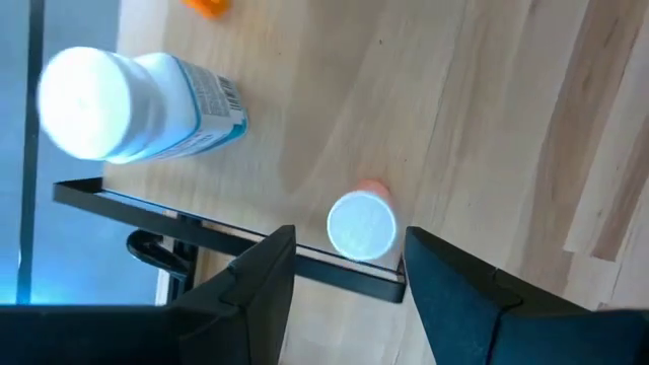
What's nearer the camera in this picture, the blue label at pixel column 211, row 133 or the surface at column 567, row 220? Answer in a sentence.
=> That would be the blue label at pixel column 211, row 133.
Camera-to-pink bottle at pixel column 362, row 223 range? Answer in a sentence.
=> Its depth is about 14.0 cm.
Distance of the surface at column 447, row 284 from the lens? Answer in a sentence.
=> It's 7.7 cm away.
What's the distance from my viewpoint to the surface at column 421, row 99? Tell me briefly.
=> Looks like 16.9 cm.
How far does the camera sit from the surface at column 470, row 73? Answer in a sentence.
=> Its depth is about 29.8 cm.
